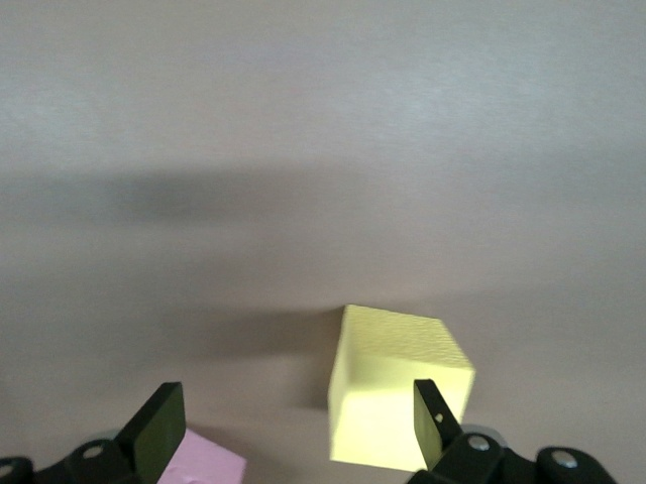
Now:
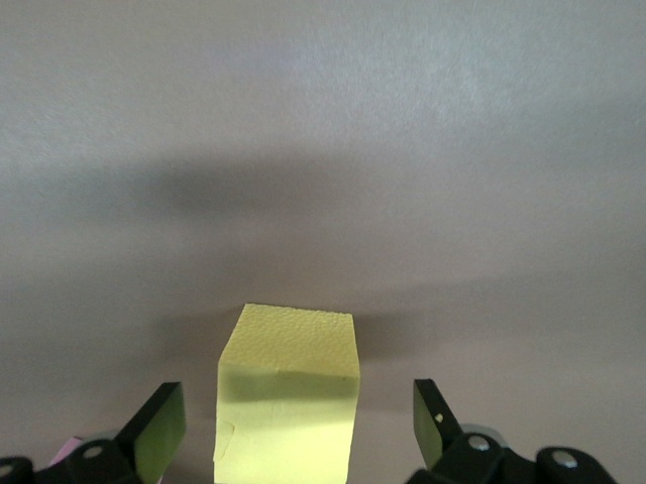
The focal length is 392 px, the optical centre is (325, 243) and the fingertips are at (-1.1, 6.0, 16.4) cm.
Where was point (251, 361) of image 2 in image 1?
[377, 353]
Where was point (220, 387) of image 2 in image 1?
[342, 377]
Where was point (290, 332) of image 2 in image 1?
[397, 330]
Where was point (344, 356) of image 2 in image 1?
[453, 352]
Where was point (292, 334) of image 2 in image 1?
[400, 332]
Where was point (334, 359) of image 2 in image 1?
[446, 355]
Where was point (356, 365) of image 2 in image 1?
[467, 361]
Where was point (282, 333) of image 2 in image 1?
[391, 331]
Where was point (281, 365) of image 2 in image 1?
[403, 357]
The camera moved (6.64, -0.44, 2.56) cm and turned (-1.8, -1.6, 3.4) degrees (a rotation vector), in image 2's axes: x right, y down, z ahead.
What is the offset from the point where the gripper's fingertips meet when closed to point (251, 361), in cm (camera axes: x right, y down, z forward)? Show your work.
In image 1: (377, 353)
Lens distortion: small
Without the rotation = (377, 353) rotated by (1.8, 1.6, -3.4) degrees = (394, 337)
Disparity in x = 394 − 251 = 143 px
Pixels from centre = 394 − 325 = 69 px
Depth = (focal length × move right − pixels from centre × move ahead) / disparity = (392 × 6.64 − 69 × 2.56) / 143 = (2602.88 − 176.64) / 143 = 2426.24 / 143 = 17.0 cm
Right of the camera = (x − centre x) × depth / focal length = (251 − 325) × 17.0 / 392 = -3.2 cm
Down from the camera = (y − centre y) × depth / focal length = (361 − 243) × 17.0 / 392 = 5.1 cm
Offset = (right, down, depth) − fingertips = (-3.2, 5.1, 17.0) − (-1.1, 6.0, 16.4) = (-2.1, -0.9, 0.6) cm
Is that point where the fingertips would close? maybe
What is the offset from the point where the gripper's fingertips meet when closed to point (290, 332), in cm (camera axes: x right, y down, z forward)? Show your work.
In image 1: (397, 330)
Lens distortion: small
Without the rotation = (397, 330) rotated by (1.8, 1.6, -3.4) degrees = (413, 313)
Disparity in x = 413 − 290 = 123 px
Pixels from centre = 413 − 325 = 88 px
Depth = (focal length × move right − pixels from centre × move ahead) / disparity = (392 × 6.64 − 88 × 2.56) / 123 = (2602.88 − 225.28) / 123 = 2377.6 / 123 = 19.3 cm
Right of the camera = (x − centre x) × depth / focal length = (290 − 325) × 19.3 / 392 = -1.7 cm
Down from the camera = (y − centre y) × depth / focal length = (332 − 243) × 19.3 / 392 = 4.4 cm
Offset = (right, down, depth) − fingertips = (-1.7, 4.4, 19.3) − (-1.1, 6.0, 16.4) = (-0.6, -1.6, 2.9) cm
Is that point where the fingertips would close? no
